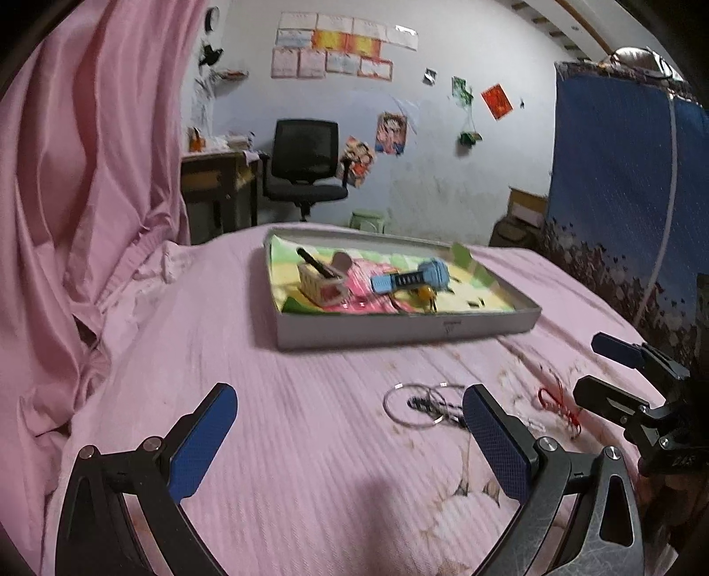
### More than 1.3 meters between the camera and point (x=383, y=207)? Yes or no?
Yes.

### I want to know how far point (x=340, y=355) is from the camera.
0.218 meters.

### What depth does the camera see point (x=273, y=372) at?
0.188 meters.

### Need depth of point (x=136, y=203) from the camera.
0.535 meters.

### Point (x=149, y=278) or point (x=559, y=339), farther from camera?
Point (x=149, y=278).

